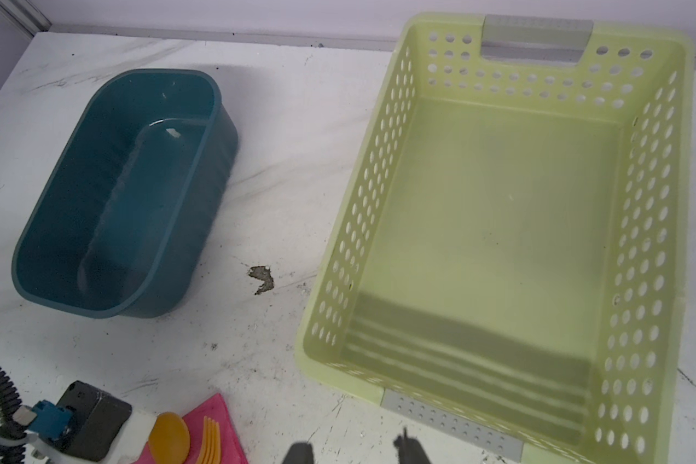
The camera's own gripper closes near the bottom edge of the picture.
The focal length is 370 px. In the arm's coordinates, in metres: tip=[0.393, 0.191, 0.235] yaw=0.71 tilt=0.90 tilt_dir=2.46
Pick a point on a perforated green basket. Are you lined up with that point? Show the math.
Perforated green basket: pixel (496, 307)
Where the gripper would land if lowered vertically: (407, 432)
Gap right in the image ≈ 0.079 m
Gap up in the image ≈ 0.087 m
Image right, in the arm's axes = (cos(yaw), sin(yaw)) = (cos(0.71), sin(0.71)) = (0.758, 0.652)
Image up, in the arm's axes = (-sin(yaw), cos(yaw)) = (-0.652, 0.758)
Move = gap right × image right + gap up × image up = 0.079 × (0.758, 0.652) + 0.087 × (-0.652, 0.758) = (0.003, 0.117) m
Goal = tip + move = (0.393, 0.191) + (0.003, 0.117) = (0.396, 0.308) m
Distance to move = √(0.003² + 0.117²) = 0.117 m
Lined up (within 0.02 m)? 0.117 ≥ 0.02, so no
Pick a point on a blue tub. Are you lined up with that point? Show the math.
Blue tub: pixel (110, 246)
Where the gripper would land if lowered vertically: (407, 432)
Gap right in the image ≈ -0.310 m
Gap up in the image ≈ 0.175 m
Image right, in the arm's axes = (cos(yaw), sin(yaw)) = (cos(0.71), sin(0.71)) = (0.758, 0.652)
Image up, in the arm's axes = (-sin(yaw), cos(yaw)) = (-0.652, 0.758)
Move = gap right × image right + gap up × image up = -0.310 × (0.758, 0.652) + 0.175 × (-0.652, 0.758) = (-0.349, -0.069) m
Goal = tip + move = (0.393, 0.191) + (-0.349, -0.069) = (0.044, 0.122) m
Distance to move = √((-0.349)² + (-0.069)²) = 0.356 m
Lined up (within 0.02 m)? 0.356 ≥ 0.02, so no
